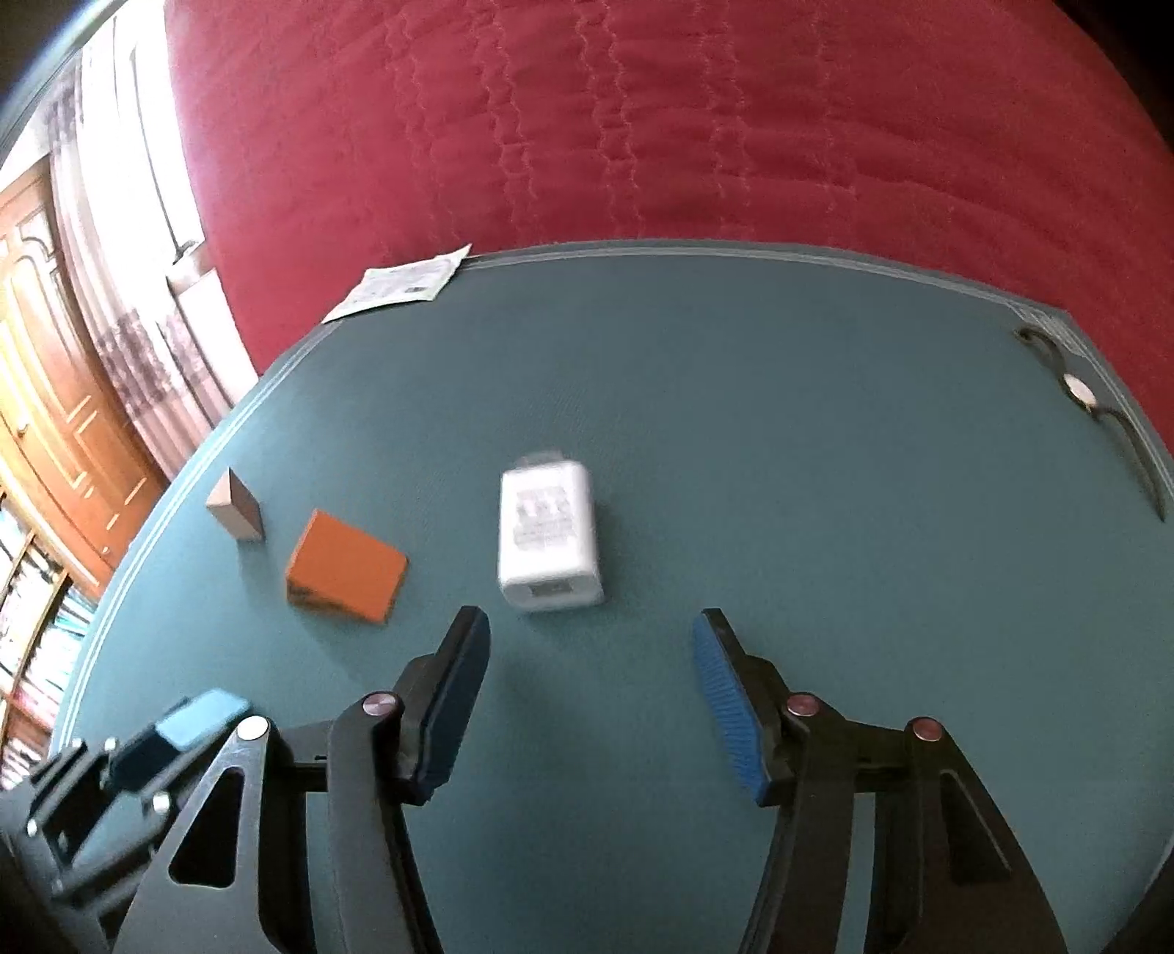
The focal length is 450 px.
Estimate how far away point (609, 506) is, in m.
0.163
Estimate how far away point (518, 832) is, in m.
0.095
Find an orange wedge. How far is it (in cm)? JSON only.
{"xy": [344, 567], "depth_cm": 14.0}
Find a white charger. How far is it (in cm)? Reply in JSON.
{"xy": [549, 541], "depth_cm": 12.8}
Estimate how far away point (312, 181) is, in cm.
38.2
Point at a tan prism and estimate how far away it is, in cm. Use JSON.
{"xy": [237, 505], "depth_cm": 16.8}
